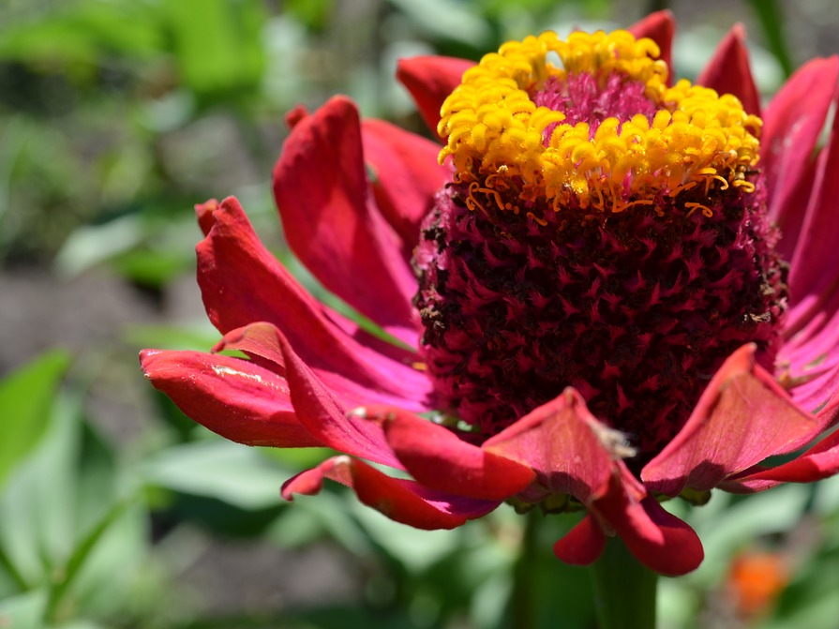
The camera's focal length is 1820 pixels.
How far from the camera would you say the zinnia flower @ (603, 287) is?
(A) 25cm
(B) 49cm
(C) 13cm
(D) 7cm
Answer: (C) 13cm
How far back from the lens is the pink petal @ (342, 217)?
(A) 55cm
(B) 22cm
(C) 35cm
(D) 14cm
Answer: (D) 14cm
is the yellow ring of florets nearer to camera compared to the point at (200, 476)
(A) Yes
(B) No
Answer: (A) Yes
